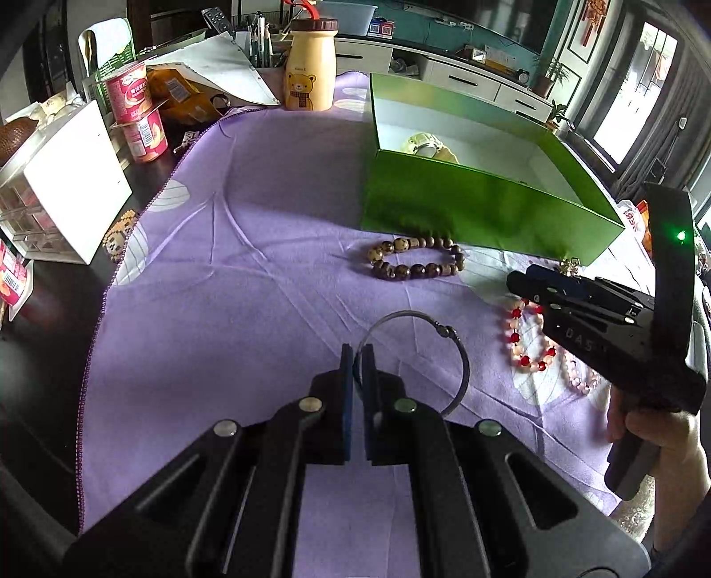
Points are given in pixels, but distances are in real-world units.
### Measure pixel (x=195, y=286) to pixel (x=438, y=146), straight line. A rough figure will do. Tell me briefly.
Approximately 25 cm.

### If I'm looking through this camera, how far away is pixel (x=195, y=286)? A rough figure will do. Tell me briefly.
16 cm.

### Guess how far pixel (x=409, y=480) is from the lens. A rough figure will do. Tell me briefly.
Looks like 12 cm.

